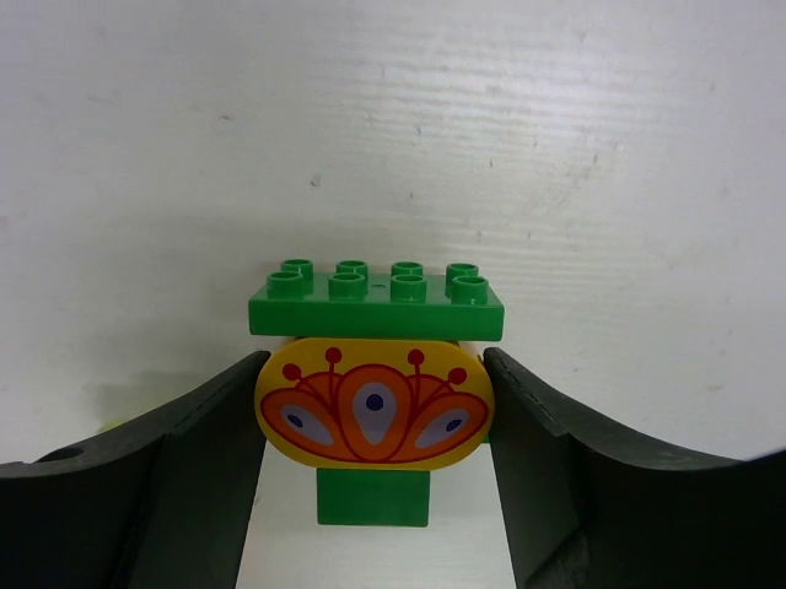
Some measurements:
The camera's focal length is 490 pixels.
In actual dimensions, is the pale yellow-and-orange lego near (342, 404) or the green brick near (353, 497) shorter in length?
green brick
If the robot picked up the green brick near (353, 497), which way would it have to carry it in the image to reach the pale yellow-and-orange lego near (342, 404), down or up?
up
